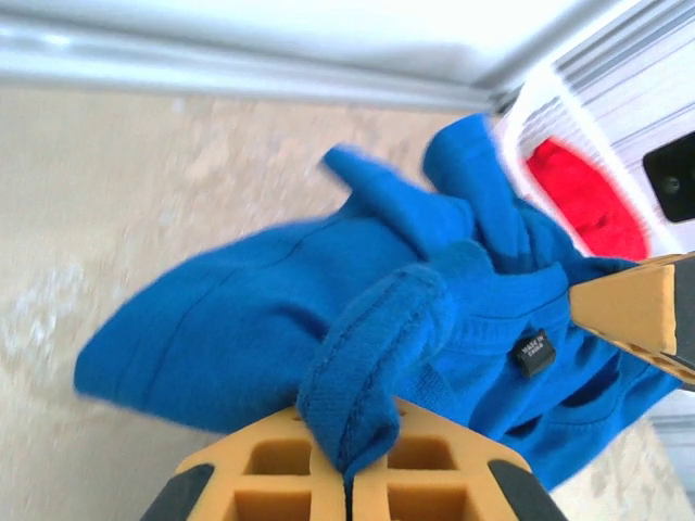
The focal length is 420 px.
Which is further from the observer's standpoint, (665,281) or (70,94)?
(70,94)

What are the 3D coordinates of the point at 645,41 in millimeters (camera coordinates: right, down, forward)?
(409, -292, 566)

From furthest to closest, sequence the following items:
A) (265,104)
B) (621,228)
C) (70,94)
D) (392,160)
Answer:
(621,228) → (392,160) → (265,104) → (70,94)

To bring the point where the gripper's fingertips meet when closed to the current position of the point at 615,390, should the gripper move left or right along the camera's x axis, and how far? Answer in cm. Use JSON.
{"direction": "right", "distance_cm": 12.1}

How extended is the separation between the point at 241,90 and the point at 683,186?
305mm

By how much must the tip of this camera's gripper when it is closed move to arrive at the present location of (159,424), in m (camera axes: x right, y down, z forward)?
(-0.099, 0.055, 0.130)

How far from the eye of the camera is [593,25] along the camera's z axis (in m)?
0.598

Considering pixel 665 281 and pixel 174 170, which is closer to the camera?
pixel 665 281

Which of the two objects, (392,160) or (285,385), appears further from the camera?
(392,160)

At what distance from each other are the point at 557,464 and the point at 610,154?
0.559m

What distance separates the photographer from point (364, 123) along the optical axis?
0.427 m

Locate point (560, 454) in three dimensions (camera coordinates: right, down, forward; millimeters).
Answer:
(93, 84, 178)

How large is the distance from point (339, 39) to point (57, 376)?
43.2cm

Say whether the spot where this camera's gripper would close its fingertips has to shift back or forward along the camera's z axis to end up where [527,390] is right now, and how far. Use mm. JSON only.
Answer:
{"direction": "forward", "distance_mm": 64}

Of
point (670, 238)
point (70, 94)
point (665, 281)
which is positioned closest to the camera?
point (665, 281)

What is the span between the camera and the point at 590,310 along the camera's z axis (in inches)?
7.06

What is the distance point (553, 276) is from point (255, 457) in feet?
0.470

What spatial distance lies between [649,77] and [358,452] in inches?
28.07

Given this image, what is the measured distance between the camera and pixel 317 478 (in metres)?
0.060

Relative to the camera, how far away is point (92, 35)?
0.287m

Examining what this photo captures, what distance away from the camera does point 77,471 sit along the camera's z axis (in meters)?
0.197

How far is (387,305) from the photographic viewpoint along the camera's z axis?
0.255 feet

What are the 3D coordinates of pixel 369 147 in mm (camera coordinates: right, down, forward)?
(26, -109, 418)

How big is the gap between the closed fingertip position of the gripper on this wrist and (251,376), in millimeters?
23

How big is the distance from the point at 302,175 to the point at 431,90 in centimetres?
28.3

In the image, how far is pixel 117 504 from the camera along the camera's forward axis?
0.661 feet

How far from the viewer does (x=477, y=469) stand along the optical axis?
0.061 m
